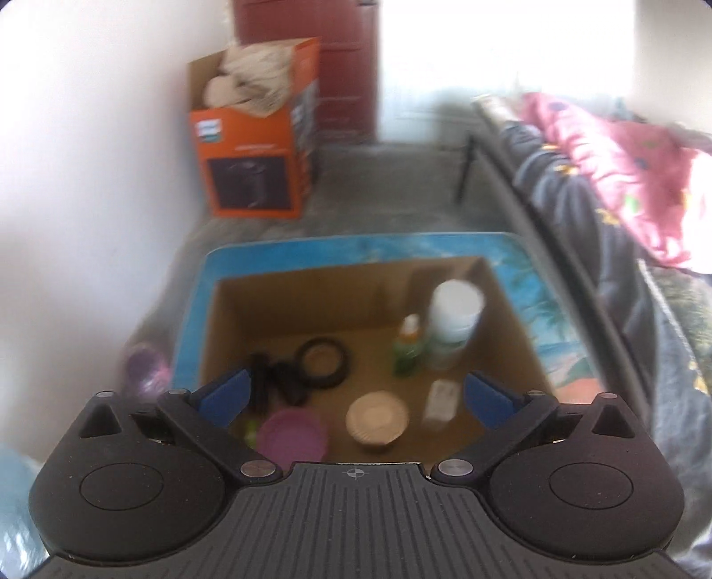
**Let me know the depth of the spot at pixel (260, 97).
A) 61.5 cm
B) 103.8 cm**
B) 103.8 cm

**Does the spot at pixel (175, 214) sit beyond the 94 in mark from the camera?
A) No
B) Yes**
A) No

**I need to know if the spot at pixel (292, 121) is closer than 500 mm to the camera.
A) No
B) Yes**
A) No

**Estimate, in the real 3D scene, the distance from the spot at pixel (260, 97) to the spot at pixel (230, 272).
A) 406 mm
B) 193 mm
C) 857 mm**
C) 857 mm

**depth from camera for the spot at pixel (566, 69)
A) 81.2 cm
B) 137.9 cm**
B) 137.9 cm

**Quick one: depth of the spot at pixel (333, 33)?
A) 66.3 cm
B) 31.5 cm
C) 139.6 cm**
C) 139.6 cm

